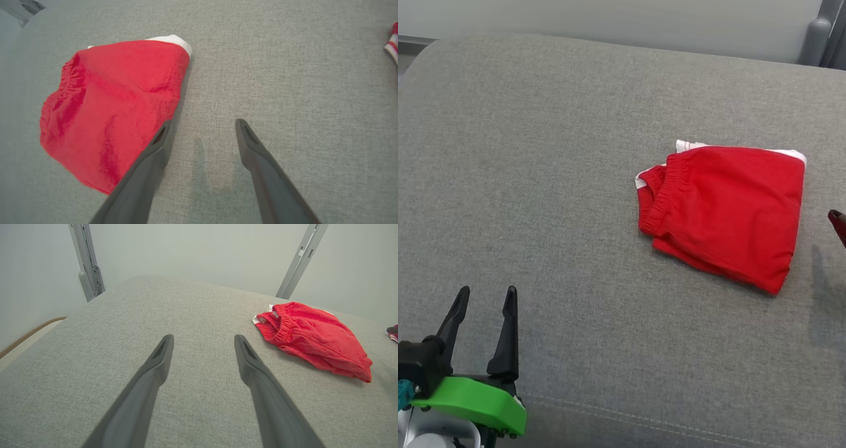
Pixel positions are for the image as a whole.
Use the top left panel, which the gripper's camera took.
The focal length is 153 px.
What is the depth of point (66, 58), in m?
0.26
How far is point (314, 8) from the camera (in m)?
0.18
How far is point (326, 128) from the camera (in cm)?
14.2
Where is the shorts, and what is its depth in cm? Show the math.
Position in the image: (115, 102)
Edges: (59, 162), (163, 36)
Size in the image = √((163 - 59)² + (162 - 36)²) = 163 px
Physical size ≈ 17.3 cm
Distance from the camera = focal length · physical size / size in the image = 153 · 17.3 / 163 = 16.2 cm
